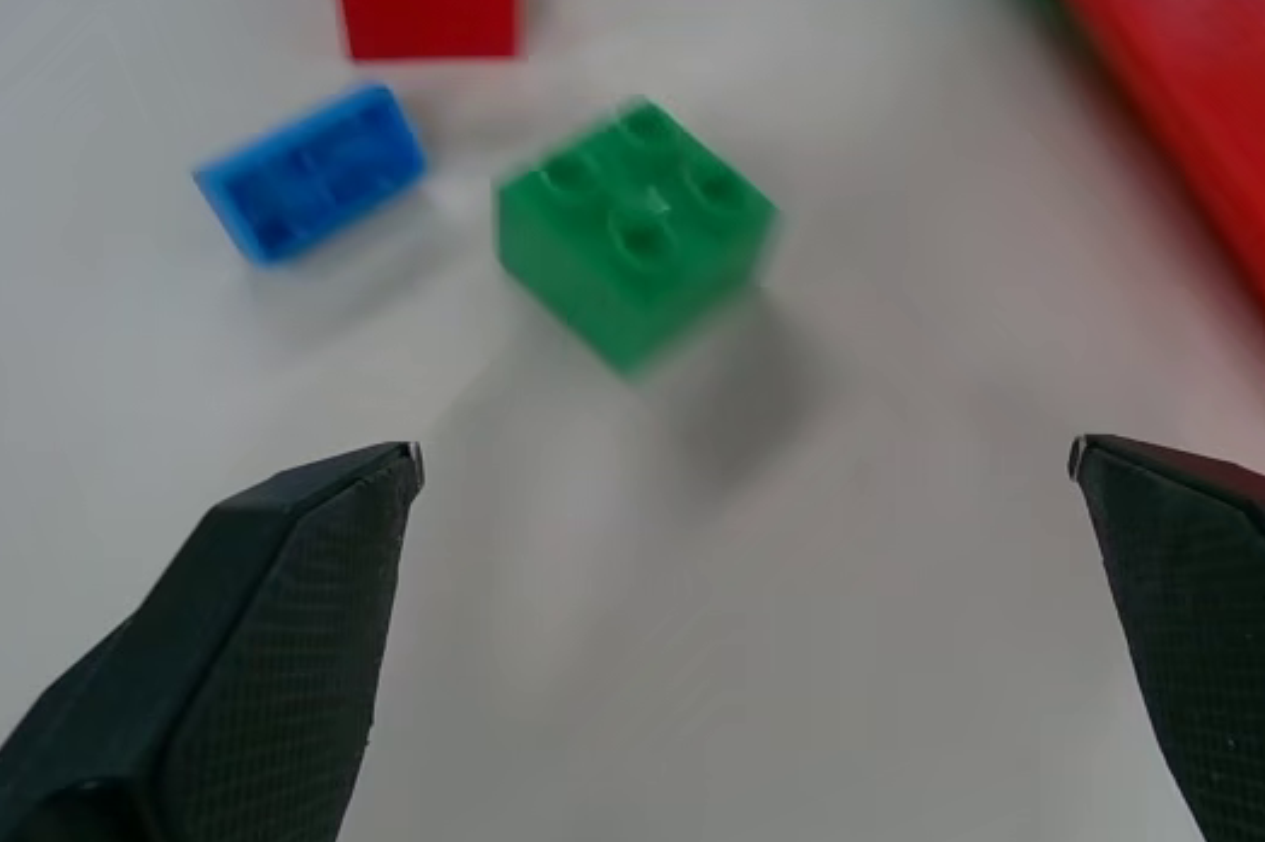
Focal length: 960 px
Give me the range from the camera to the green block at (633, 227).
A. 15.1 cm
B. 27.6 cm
A. 15.1 cm

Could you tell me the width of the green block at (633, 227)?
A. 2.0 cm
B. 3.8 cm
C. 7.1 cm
B. 3.8 cm

